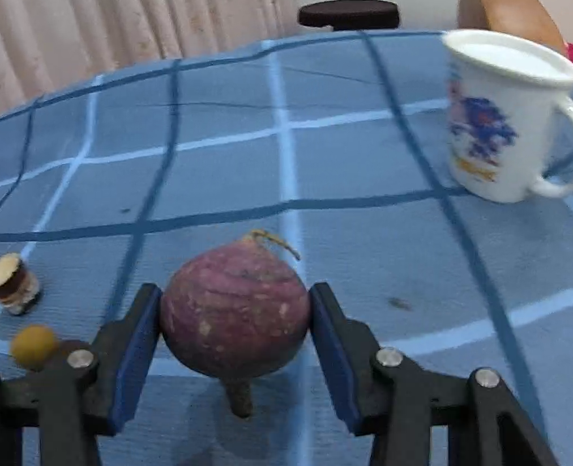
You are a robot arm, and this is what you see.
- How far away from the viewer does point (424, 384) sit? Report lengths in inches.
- Approximately 3 inches.
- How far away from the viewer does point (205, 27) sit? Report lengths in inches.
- Approximately 59 inches.
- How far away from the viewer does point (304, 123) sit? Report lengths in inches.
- Approximately 11 inches.
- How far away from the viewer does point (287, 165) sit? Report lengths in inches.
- Approximately 10 inches.
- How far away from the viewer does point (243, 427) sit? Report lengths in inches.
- Approximately 5 inches.
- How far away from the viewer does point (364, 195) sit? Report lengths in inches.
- Approximately 9 inches.
